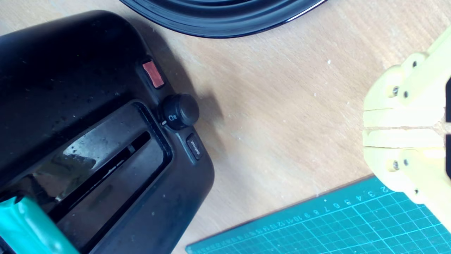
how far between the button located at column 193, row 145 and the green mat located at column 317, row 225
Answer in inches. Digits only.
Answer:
7.7
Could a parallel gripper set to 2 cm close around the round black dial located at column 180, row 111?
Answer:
No.
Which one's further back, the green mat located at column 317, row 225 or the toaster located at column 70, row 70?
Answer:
green mat
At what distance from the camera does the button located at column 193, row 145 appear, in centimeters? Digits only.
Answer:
29.0
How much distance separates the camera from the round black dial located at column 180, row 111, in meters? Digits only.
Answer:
0.256
